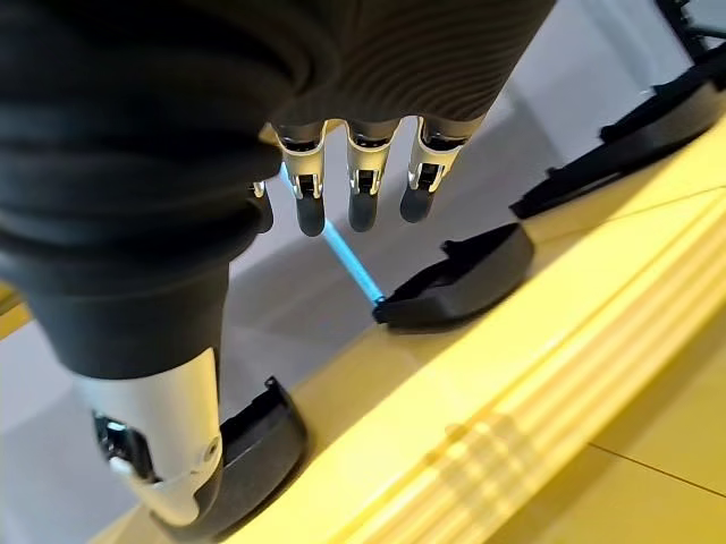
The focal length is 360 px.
- camera to the point at (x=378, y=76) distance pls
- 7.4 cm from the camera.
- camera to the point at (x=307, y=219) distance pls
- 20.3 cm from the camera.
- camera to the point at (x=165, y=158) distance pls
- 5.0 cm from the camera.
- camera to the point at (x=448, y=35) distance pls
- 6.6 cm from the camera.
